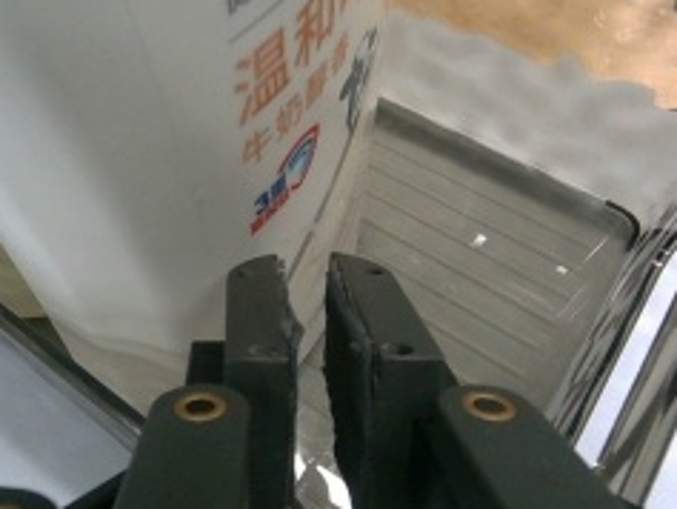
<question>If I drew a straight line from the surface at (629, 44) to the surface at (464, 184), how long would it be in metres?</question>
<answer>0.062 m.</answer>
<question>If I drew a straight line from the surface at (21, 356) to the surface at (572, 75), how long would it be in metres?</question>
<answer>0.180 m.</answer>
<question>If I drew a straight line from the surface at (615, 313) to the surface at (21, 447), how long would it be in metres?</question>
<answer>0.164 m.</answer>
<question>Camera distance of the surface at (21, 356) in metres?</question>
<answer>0.173 m.</answer>
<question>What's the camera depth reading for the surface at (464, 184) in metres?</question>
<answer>0.217 m.</answer>
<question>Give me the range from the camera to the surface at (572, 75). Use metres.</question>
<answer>0.190 m.</answer>
